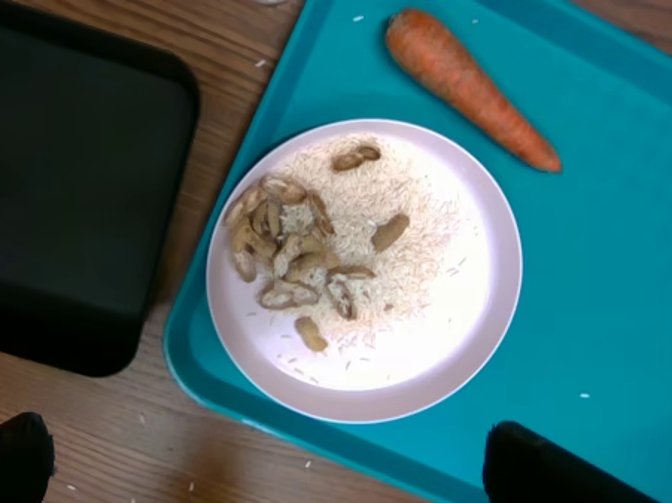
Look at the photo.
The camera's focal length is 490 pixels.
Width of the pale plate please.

184 millimeters

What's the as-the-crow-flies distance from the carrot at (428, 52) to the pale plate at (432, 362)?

185 millimeters

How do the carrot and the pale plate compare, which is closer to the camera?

the carrot

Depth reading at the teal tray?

313 millimeters

